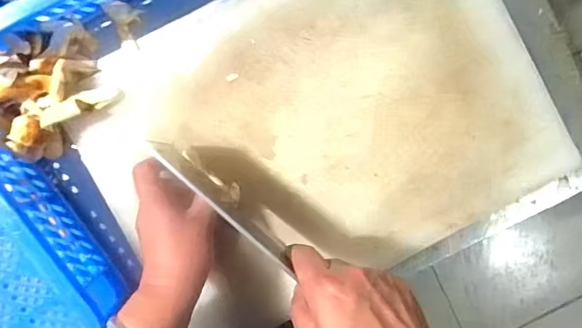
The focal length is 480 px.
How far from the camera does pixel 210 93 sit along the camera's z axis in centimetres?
49.2

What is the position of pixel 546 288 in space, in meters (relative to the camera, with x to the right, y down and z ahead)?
(0.678, 0.326, 1.314)

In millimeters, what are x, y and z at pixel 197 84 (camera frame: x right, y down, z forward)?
(-96, -82, 491)

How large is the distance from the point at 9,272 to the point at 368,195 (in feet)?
1.263

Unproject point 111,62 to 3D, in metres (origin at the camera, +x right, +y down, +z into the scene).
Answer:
(-0.186, -0.106, 0.496)

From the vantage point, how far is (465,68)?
496 millimetres

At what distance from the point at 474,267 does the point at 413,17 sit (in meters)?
0.992

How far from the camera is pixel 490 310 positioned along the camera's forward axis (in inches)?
51.51

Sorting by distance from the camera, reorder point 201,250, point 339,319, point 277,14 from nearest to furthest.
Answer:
point 339,319
point 201,250
point 277,14

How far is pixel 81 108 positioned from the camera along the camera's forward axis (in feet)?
1.557

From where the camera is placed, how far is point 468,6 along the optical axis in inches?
19.22

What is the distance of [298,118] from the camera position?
1.643ft

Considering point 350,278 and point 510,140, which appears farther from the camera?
point 510,140

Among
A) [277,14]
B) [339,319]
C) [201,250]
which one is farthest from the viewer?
[277,14]

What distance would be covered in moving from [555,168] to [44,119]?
1.721 ft

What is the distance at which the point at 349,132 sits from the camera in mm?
504

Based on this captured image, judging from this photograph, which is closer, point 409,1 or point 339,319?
point 339,319

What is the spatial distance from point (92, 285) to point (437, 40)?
421 millimetres

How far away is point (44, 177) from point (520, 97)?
501 millimetres

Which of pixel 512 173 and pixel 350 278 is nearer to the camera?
pixel 350 278

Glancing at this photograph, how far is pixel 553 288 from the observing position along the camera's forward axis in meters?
1.320

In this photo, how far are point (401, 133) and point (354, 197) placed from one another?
8.3 centimetres

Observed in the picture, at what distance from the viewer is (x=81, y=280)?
466mm
